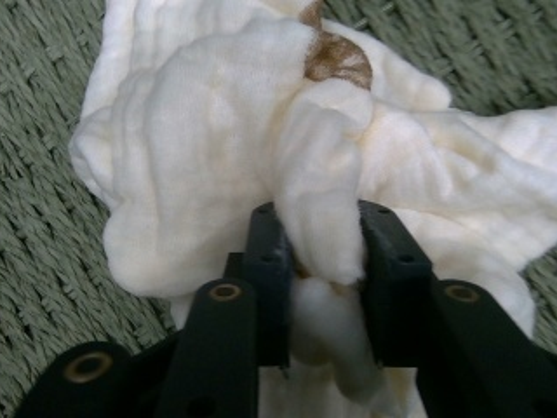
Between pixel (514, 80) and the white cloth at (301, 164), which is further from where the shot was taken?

Pixel (514, 80).

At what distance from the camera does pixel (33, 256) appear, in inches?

5.4in.

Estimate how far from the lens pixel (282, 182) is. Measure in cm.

9.2cm.

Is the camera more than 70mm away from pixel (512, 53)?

Yes.

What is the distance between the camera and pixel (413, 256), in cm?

7.6cm.

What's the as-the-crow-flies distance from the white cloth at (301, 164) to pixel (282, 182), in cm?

0.6cm.

